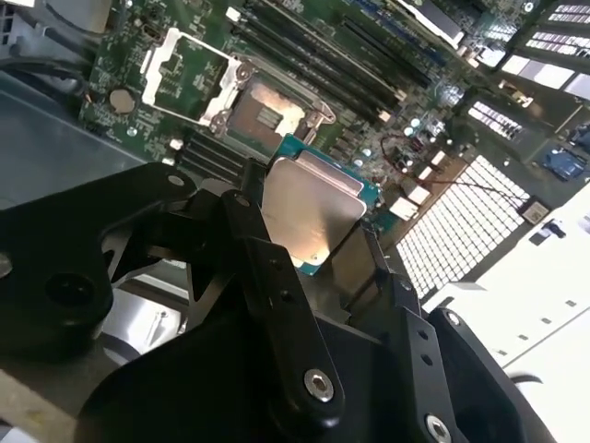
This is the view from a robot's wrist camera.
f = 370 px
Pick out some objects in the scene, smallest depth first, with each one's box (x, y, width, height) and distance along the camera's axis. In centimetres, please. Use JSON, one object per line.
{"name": "black RAM slot", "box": [250, 6, 148, 103], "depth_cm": 27.8}
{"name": "metal CPU socket bracket", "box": [140, 28, 114, 98], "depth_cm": 29.5}
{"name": "green motherboard", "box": [80, 0, 366, 183], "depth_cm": 29.7}
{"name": "black RAM slot", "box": [343, 18, 88, 70], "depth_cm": 30.2}

